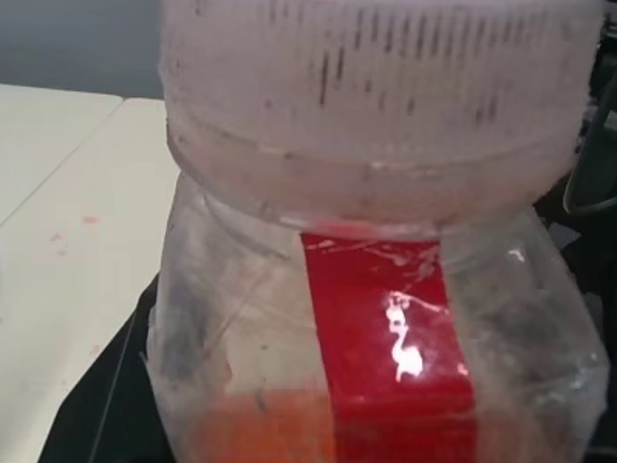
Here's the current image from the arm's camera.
Question: is point (x=559, y=277) behind point (x=37, y=171) depth-wise
Answer in JSON.
Answer: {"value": false}

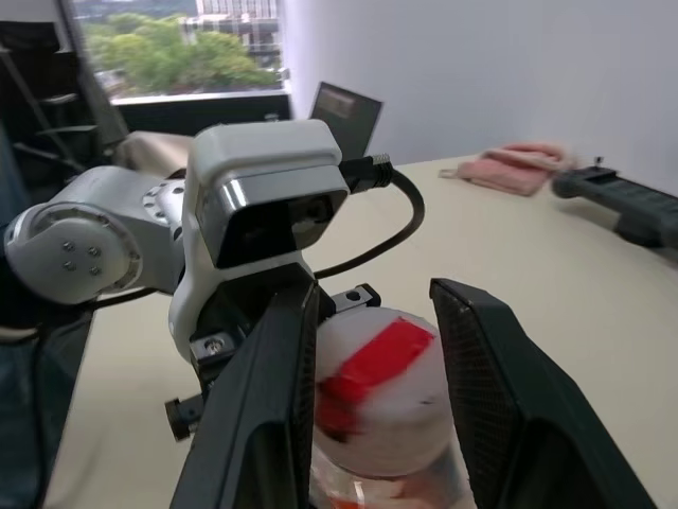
Question: is point (x=108, y=234) behind point (x=272, y=327) depth-wise
Answer in JSON.
Answer: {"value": true}

